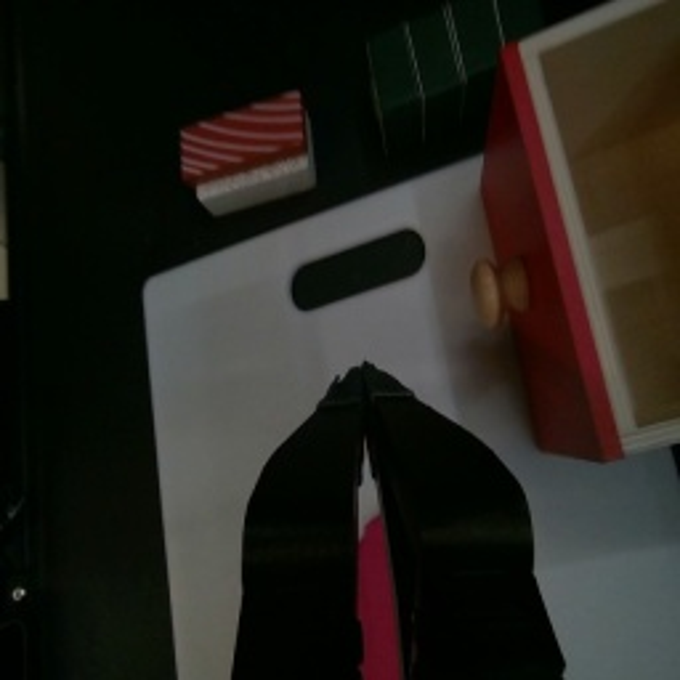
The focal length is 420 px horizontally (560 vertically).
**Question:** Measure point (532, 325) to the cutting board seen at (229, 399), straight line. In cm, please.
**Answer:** ~17.5 centimeters

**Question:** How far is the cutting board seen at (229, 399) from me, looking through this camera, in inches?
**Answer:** ~10.2 inches

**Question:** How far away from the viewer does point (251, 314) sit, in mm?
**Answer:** ~264 millimeters

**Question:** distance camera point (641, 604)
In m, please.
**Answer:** ~0.204 meters

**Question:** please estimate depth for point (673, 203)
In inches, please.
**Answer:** ~8.7 inches

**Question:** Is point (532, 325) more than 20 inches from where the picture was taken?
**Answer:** nope

